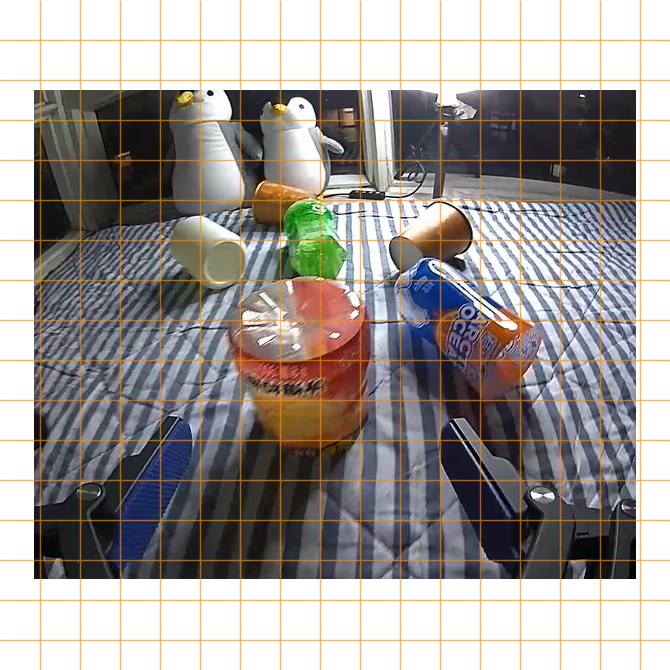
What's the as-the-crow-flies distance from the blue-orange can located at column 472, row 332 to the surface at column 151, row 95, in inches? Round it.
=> 33 inches
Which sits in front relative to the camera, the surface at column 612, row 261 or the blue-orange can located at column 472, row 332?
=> the blue-orange can located at column 472, row 332
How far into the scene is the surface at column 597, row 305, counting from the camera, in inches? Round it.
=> 13 inches
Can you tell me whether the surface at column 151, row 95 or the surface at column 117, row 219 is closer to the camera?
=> the surface at column 151, row 95
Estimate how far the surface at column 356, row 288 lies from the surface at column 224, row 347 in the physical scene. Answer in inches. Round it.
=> 6 inches
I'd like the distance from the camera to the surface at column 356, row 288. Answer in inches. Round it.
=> 16 inches
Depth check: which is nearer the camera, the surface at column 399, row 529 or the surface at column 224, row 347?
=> the surface at column 399, row 529
